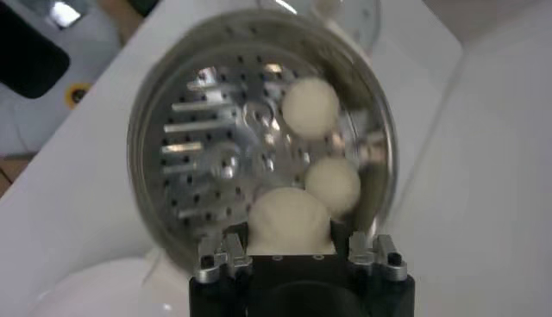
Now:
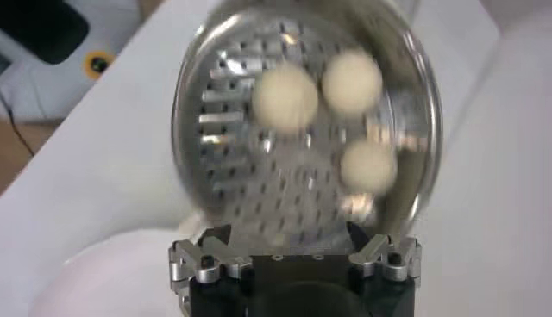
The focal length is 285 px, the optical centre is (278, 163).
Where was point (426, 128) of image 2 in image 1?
[384, 146]
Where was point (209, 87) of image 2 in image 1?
[170, 120]
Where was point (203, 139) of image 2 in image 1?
[165, 169]
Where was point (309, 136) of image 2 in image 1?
[271, 160]
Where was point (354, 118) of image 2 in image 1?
[317, 139]
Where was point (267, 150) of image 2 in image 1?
[231, 176]
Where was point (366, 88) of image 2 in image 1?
[324, 110]
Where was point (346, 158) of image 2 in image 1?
[310, 178]
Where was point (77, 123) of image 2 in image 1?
[48, 158]
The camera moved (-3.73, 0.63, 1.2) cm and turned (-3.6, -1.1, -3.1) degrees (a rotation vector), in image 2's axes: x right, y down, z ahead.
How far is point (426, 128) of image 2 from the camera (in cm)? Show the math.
Match in image 1: (384, 146)
Lens distortion: small
Corrected for the turn = (384, 146) rotated by (3.6, 1.1, 3.1) degrees = (392, 134)
Parallax in x = 392 - 426 = -34 px
Pixels from centre = 392 - 278 = 114 px
Depth = (focal length * move right - pixels from centre * move ahead) / parallax = (285 * (-3.73) - 114 * 1.2) / (-34) = (-1063.05 - 136.8) / (-34) = -1199.85 / (-34) = 35.3 cm
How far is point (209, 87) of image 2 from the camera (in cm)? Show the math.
Match in image 1: (170, 120)
Lens distortion: small
Corrected for the turn = (170, 120) rotated by (3.6, 1.1, 3.1) degrees = (178, 96)
Parallax in x = 178 - 209 = -31 px
Pixels from centre = 178 - 278 = -100 px
Depth = (focal length * move right - pixels from centre * move ahead) / parallax = (285 * (-3.73) - (-100) * 1.2) / (-31) = (-1063.05 - (-120)) / (-31) = -943.05 / (-31) = 30.4 cm
